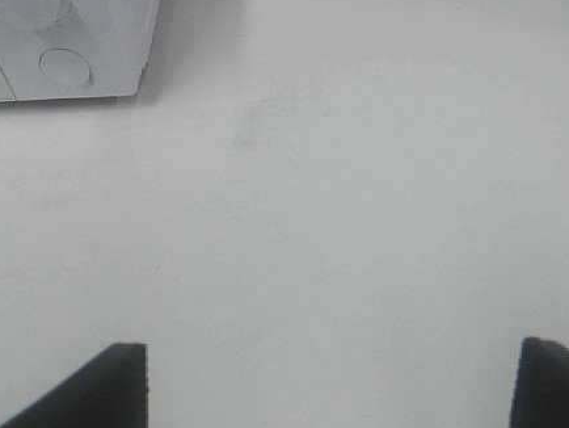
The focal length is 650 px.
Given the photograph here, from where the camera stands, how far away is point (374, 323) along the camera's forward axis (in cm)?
38.5

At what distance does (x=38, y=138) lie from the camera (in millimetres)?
513

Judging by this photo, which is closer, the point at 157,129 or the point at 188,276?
the point at 188,276

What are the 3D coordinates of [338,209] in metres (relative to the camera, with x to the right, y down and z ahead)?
(0.037, -0.003, 0.446)

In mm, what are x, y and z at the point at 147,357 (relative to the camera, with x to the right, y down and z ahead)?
(-78, 82, 382)

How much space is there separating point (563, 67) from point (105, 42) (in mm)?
361

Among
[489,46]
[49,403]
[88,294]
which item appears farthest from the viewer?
[489,46]

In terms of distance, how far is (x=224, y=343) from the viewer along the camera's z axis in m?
0.384

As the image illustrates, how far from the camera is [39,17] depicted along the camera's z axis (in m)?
0.441

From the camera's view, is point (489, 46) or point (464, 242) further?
point (489, 46)

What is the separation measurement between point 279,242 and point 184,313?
7.7 centimetres

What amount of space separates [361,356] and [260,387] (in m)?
0.059

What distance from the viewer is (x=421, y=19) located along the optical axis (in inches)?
23.22

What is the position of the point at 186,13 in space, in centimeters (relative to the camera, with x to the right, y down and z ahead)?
(-8.9, -18.3, 61.1)

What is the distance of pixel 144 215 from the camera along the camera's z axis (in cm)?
45.4

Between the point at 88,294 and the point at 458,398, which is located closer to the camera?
the point at 458,398

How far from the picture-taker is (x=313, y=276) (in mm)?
410

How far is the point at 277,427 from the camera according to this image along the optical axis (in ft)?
1.141

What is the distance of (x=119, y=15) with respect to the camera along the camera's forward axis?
0.468 meters

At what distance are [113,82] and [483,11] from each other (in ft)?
1.095

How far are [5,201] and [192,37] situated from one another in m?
0.217

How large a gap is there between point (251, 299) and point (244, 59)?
9.59 inches

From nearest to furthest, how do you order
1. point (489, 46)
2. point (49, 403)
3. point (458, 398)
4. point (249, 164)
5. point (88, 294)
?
point (49, 403) → point (458, 398) → point (88, 294) → point (249, 164) → point (489, 46)
